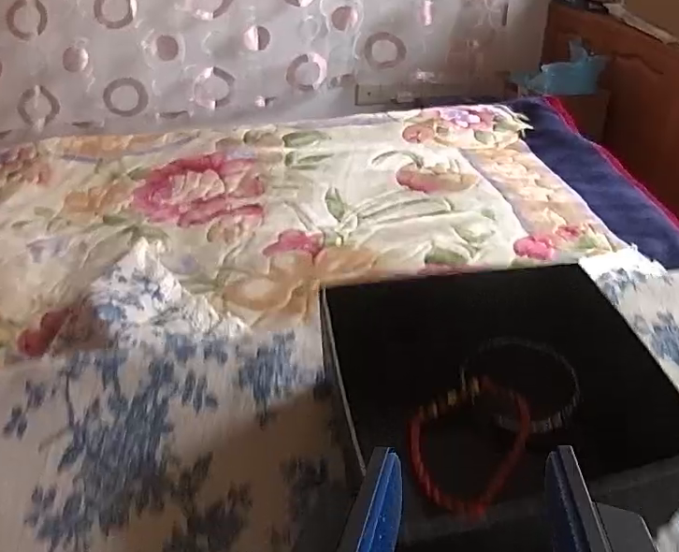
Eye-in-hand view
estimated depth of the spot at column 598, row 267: 823 mm.
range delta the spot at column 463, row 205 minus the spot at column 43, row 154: -162 mm.
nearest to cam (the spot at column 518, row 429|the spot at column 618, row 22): The spot at column 518, row 429.
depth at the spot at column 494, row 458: 235 mm.
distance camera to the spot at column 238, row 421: 263 mm.
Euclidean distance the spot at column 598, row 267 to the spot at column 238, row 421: 720 mm.
